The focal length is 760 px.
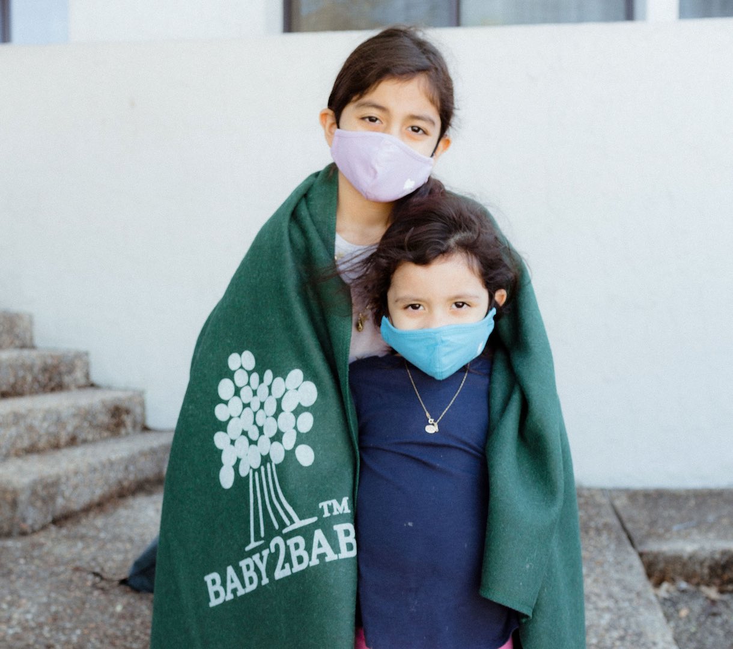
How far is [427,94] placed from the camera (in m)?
1.41

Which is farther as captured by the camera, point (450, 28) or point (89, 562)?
point (450, 28)

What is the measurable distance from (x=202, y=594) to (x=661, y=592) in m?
1.83

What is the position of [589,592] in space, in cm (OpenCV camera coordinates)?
(69, 83, 235)

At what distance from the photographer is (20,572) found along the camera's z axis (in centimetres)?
237

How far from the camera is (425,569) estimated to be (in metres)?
1.24

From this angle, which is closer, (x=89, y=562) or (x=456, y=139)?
(x=89, y=562)

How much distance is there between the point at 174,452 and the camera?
1473mm

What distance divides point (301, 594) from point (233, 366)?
0.42 metres

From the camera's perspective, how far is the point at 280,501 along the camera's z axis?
133 cm

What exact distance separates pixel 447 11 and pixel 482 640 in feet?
9.98

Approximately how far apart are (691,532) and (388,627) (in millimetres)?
1861

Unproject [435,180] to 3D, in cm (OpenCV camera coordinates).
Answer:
(14, -29, 154)

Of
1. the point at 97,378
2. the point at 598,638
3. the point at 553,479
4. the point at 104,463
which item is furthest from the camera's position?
the point at 97,378

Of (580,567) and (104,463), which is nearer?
(580,567)

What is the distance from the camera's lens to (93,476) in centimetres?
286

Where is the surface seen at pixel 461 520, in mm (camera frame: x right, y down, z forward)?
(158, 326, 1268)

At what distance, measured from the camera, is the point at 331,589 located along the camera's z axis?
50.0 inches

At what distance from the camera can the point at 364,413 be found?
4.48 ft

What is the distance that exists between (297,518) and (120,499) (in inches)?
75.0

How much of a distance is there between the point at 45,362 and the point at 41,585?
49.4 inches

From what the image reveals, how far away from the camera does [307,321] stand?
4.54ft

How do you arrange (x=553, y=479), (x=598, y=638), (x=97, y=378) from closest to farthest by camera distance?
1. (x=553, y=479)
2. (x=598, y=638)
3. (x=97, y=378)
